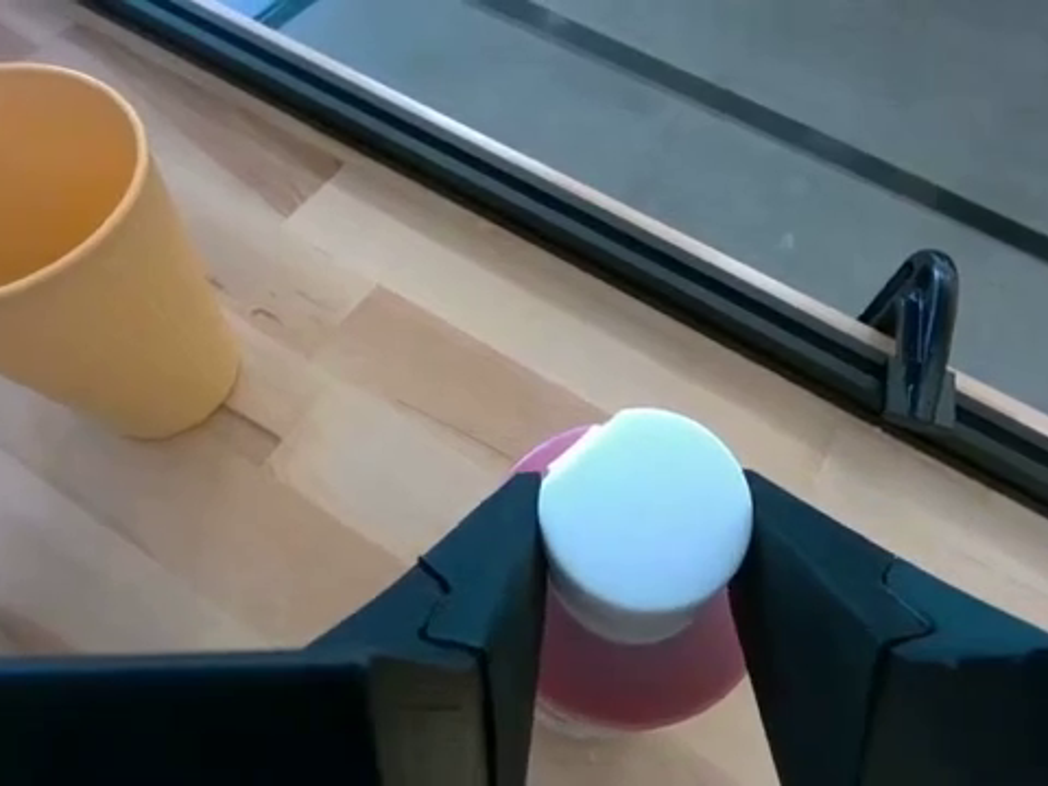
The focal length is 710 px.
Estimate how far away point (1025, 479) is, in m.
0.26
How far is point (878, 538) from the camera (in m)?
0.26
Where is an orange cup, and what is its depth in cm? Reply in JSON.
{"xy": [49, 282], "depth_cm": 16.6}
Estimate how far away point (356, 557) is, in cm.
24.2
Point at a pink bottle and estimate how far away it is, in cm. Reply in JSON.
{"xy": [645, 490], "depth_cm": 8.8}
